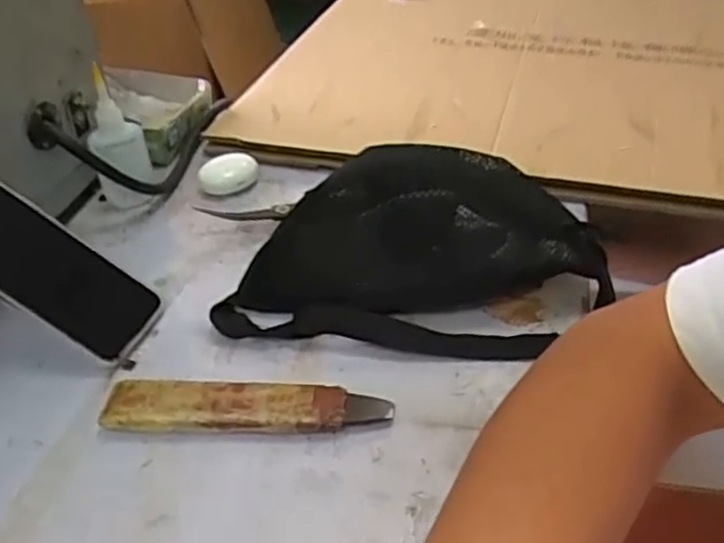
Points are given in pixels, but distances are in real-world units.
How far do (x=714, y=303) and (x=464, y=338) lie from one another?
0.221 meters

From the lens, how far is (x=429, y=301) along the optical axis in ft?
1.759

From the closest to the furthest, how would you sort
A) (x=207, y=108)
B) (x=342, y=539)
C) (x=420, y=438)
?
(x=342, y=539), (x=420, y=438), (x=207, y=108)

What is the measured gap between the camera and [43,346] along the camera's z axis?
54.1 cm

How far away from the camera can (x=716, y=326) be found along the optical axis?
1.012ft

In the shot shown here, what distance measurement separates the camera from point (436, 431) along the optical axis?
0.458 m

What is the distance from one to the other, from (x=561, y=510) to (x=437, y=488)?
0.157 metres

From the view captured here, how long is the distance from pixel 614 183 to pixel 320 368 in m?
0.318

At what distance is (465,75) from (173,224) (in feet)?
1.266

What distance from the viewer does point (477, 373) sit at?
49.2cm

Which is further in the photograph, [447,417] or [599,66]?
[599,66]

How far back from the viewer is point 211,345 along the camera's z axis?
0.532m

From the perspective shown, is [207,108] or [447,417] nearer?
[447,417]

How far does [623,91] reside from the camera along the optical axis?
30.16 inches

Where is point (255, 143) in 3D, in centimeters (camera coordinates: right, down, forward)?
(-10.6, -12.9, 71.4)

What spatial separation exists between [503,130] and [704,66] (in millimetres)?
309

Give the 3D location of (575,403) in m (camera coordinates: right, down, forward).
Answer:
(0.094, 0.058, 0.307)

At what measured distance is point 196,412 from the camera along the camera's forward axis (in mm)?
464

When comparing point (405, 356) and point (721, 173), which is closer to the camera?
point (405, 356)

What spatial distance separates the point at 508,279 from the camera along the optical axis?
53.5 cm

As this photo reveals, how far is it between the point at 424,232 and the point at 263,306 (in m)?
0.138

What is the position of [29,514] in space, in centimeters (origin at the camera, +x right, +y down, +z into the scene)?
(-19.7, 14.4, 43.0)

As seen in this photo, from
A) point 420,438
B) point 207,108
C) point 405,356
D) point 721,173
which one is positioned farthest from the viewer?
point 207,108
